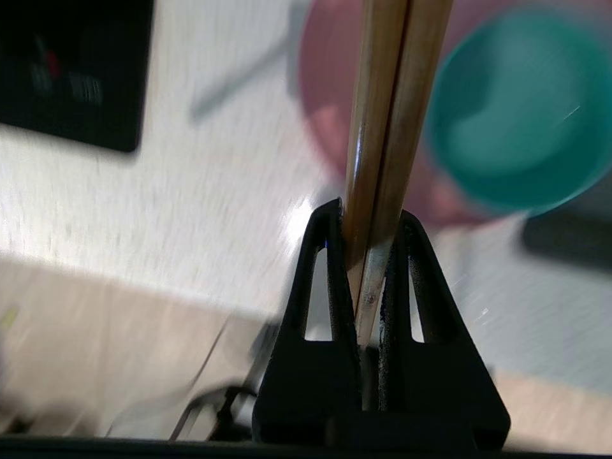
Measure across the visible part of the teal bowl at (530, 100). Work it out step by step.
True size ≈ 11.3 cm
Endpoints: (467, 37), (604, 174)
Apparent size = √((604 − 467)² + (174 − 37)²) = 194 px
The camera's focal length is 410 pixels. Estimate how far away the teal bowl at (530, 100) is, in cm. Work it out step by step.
Distance from the camera = focal length × true size / apparent size = 410 × 11.3 / 194 = 23.9 cm
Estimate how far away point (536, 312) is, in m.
0.322
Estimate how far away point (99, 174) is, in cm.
30.3
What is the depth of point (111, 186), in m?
0.305
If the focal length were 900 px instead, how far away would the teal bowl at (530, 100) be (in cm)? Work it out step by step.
Distance from the camera = focal length × true size / apparent size = 900 × 11.3 / 194 = 52.4 cm
